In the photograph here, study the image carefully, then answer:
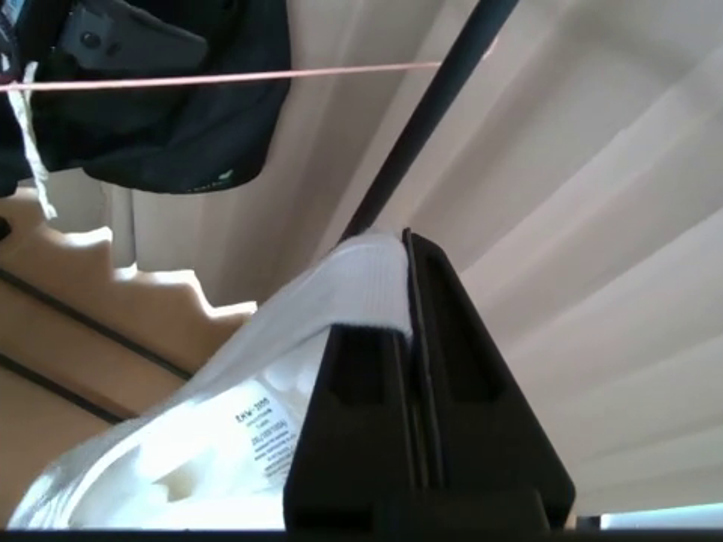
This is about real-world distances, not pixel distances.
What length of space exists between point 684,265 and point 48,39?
0.775 meters

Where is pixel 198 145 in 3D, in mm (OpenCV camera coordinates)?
(-209, -160, 626)

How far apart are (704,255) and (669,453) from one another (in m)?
0.604

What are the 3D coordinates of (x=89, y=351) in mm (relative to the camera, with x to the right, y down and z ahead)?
(-661, 196, 1186)

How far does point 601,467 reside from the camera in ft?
4.012

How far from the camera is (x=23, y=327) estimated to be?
1.164 metres

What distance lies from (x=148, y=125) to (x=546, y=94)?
0.479 metres

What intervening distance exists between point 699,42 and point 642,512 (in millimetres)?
1169

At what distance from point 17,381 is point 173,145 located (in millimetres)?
840

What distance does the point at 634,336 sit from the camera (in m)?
0.830

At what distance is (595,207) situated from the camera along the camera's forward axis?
2.230 ft

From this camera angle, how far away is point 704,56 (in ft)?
1.623

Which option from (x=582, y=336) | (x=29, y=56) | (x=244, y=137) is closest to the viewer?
(x=29, y=56)

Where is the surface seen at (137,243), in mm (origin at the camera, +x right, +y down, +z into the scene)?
(-546, -68, 1195)

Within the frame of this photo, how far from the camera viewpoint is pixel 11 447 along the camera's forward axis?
40.47 inches

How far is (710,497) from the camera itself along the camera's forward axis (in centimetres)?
108.1

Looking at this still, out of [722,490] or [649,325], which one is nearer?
[649,325]

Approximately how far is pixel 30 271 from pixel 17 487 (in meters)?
0.518

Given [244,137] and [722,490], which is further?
[722,490]

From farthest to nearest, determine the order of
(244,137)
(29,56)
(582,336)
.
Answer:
(582,336) > (244,137) > (29,56)

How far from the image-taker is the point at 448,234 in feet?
2.839

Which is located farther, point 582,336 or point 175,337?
point 175,337

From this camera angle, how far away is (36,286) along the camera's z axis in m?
1.220
